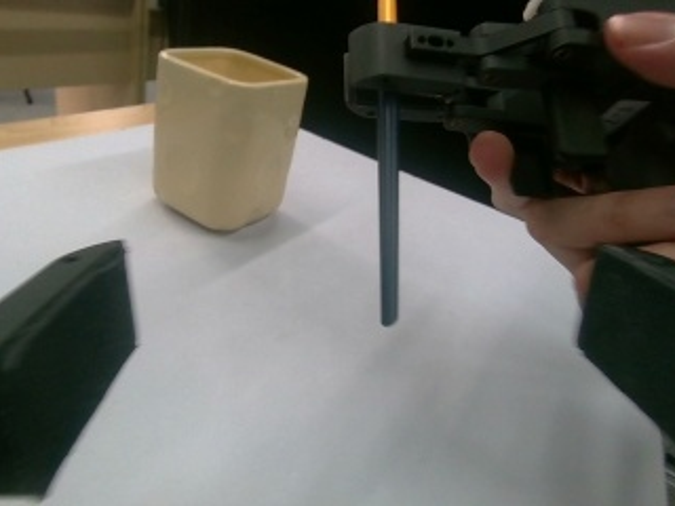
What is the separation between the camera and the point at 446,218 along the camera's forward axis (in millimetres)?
456

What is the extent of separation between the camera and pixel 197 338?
245 mm

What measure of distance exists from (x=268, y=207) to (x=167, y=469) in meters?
0.215

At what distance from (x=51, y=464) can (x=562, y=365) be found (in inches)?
12.07

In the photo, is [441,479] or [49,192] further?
[49,192]

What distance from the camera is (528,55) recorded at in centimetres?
15.2

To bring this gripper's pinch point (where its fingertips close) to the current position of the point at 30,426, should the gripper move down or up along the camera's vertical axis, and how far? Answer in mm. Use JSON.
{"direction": "down", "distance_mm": 22}

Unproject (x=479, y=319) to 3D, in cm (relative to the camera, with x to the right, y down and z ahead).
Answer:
(9.9, 4.6, 32.6)

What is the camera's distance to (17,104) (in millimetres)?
2128

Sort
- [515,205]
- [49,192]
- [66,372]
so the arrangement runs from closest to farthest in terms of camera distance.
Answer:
[66,372]
[515,205]
[49,192]

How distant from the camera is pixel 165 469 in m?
0.181

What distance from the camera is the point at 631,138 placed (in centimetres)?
17.0

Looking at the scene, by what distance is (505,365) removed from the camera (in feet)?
0.955

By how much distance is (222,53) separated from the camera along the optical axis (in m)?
0.342

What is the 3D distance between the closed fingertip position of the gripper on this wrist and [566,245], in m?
0.104

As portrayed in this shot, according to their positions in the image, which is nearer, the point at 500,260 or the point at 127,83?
the point at 500,260

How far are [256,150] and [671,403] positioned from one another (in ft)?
0.872

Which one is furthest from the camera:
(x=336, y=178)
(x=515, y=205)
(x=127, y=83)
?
(x=127, y=83)

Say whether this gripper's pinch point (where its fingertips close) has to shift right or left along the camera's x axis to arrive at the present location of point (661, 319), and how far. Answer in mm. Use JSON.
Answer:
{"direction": "right", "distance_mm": 52}

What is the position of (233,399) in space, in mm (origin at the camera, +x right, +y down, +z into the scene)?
(-51, 71, 218)

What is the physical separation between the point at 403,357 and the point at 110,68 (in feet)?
5.886

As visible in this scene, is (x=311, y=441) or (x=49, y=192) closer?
(x=311, y=441)

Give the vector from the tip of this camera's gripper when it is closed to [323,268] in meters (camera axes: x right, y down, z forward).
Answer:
(-0.013, 0.009, 0.220)

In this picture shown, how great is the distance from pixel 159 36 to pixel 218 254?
67.69 inches

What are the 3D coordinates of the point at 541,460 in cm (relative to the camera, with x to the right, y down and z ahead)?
(10.2, 10.5, 23.6)

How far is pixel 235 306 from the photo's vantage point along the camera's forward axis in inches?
10.75

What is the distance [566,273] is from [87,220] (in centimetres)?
39.2
